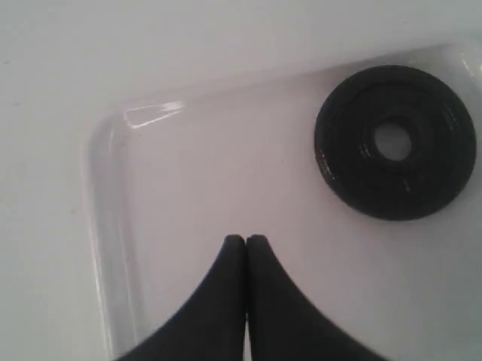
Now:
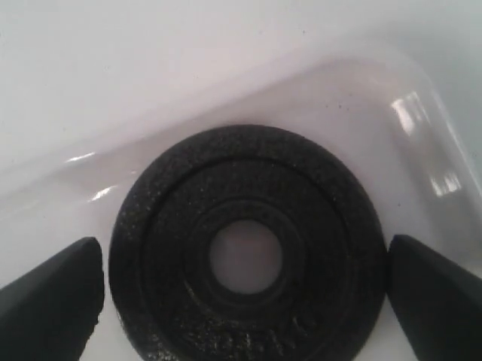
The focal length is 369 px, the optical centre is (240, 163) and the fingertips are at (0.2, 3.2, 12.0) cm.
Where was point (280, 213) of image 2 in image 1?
[417, 114]
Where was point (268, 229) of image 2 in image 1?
[404, 129]
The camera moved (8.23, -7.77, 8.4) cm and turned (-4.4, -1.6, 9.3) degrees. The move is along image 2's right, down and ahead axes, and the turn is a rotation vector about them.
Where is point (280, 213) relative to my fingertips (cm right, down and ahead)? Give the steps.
Match in image 1: (417, 114)
Lens distortion: small
With the camera's turn undone = (417, 114) rotated by (4.4, 1.6, -9.3) degrees = (420, 54)
Parallax in y = 54 - 213 = -159 px
Pixels from centre = 54 - 163 = -109 px
Depth = (focal length * move down - pixels from centre * move ahead) / parallax = (369 * (-7.77) - (-109) * 8.4) / (-159) = (-2867.13 - (-915.6)) / (-159) = -1951.53 / (-159) = 12.3 cm
Right of the camera = (x - centre x) * depth / focal length = (280 - 240) * 12.3 / 369 = 1.3 cm
Down from the camera = (y - centre y) * depth / focal length = (213 - 163) * 12.3 / 369 = 1.7 cm
From the fingertips = (right, down, depth) - fingertips = (1.3, 1.7, 12.3) - (0.2, 3.2, 12.0) = (1.1, -1.5, 0.3) cm
If I closed now, would that point be between the fingertips? maybe
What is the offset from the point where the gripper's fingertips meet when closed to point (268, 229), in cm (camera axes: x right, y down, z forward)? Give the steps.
Match in image 1: (404, 129)
Lens distortion: small
With the camera's turn undone = (404, 129) rotated by (4.4, 1.6, -9.3) degrees = (408, 72)
Parallax in y = 72 - 229 = -157 px
Pixels from centre = 72 - 163 = -91 px
Depth = (focal length * move down - pixels from centre * move ahead) / parallax = (369 * (-7.77) - (-91) * 8.4) / (-157) = (-2867.13 - (-764.4)) / (-157) = -2102.73 / (-157) = 13.4 cm
Right of the camera = (x - centre x) * depth / focal length = (268 - 240) * 13.4 / 369 = 1.0 cm
Down from the camera = (y - centre y) * depth / focal length = (229 - 163) * 13.4 / 369 = 2.4 cm
From the fingertips = (right, down, depth) - fingertips = (1.0, 2.4, 13.4) - (0.2, 3.2, 12.0) = (0.8, -0.8, 1.4) cm
If I closed now, would that point be between the fingertips? no
